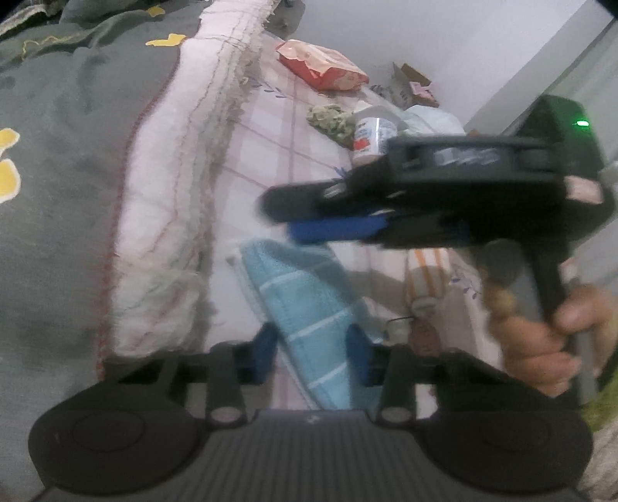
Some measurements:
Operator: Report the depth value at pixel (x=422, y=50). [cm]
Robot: roughly 152.7 centimeters
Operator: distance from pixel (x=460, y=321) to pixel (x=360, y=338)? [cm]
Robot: roughly 22.4 centimeters
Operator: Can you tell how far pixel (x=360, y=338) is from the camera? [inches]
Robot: roughly 4.7 inches
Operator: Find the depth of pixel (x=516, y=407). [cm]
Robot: roughly 5.2 centimeters
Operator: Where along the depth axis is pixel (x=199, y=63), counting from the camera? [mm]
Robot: roughly 183 millimeters
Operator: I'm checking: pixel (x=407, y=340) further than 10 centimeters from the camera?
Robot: yes
